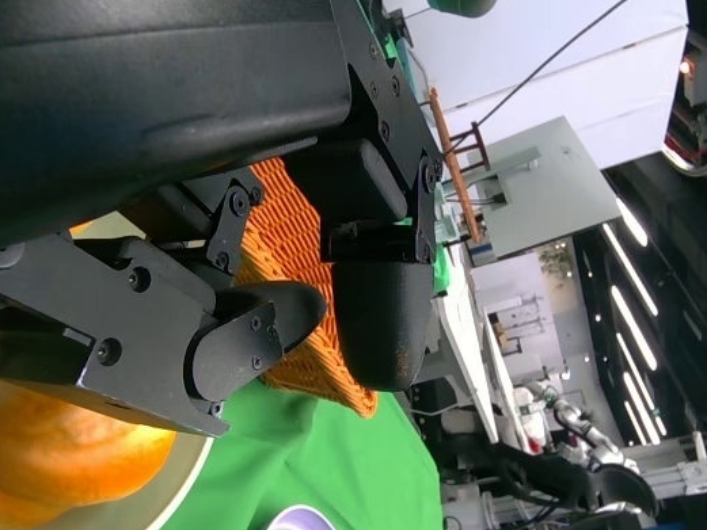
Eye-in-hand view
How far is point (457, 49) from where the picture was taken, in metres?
1.836
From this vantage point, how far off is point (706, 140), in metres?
3.650
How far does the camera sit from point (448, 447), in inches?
80.0
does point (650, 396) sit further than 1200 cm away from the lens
Nope.
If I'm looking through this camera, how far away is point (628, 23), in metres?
1.760
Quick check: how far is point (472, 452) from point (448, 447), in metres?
0.105
